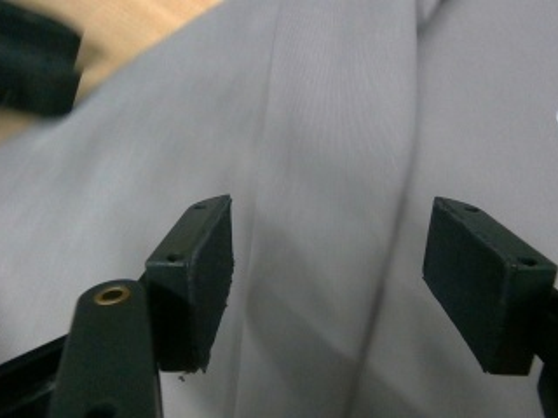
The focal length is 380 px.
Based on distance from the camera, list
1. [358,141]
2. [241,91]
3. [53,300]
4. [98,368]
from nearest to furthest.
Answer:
1. [98,368]
2. [53,300]
3. [358,141]
4. [241,91]

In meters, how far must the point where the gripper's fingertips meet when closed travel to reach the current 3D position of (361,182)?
0.023

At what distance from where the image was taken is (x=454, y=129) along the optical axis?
141mm

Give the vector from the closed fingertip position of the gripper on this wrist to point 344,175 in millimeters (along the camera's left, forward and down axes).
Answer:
(-8, 11, -17)

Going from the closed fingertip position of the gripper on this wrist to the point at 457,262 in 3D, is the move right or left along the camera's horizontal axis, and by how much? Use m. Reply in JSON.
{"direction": "right", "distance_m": 0.025}

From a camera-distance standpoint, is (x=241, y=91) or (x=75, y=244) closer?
(x=75, y=244)

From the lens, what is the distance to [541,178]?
4.92 inches

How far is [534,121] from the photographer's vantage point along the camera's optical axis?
0.144 metres

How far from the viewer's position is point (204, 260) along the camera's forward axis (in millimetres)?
75

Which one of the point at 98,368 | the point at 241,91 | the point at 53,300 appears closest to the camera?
the point at 98,368

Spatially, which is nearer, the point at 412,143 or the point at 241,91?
the point at 412,143

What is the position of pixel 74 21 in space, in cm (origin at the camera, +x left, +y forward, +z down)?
(10.3, 19.4, -9.5)

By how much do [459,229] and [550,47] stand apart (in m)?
0.151

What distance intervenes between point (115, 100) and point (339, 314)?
0.135 metres

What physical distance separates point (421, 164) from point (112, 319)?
108 millimetres

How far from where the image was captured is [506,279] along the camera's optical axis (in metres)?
0.066

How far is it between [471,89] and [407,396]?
4.86 inches

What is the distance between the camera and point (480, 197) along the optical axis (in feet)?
0.408

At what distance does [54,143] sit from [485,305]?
166mm

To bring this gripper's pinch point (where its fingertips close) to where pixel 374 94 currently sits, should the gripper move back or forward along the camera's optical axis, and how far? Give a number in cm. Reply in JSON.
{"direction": "forward", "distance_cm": 3.2}

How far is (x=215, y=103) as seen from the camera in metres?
0.164

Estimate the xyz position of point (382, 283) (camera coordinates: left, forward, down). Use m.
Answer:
(-0.029, 0.104, 0.020)

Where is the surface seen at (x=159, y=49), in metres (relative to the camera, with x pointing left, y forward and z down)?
(0.057, 0.182, -0.076)

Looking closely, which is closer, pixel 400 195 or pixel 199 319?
pixel 199 319

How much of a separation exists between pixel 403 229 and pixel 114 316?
0.084 m

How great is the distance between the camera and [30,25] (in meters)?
0.160

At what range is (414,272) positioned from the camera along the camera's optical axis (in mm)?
105
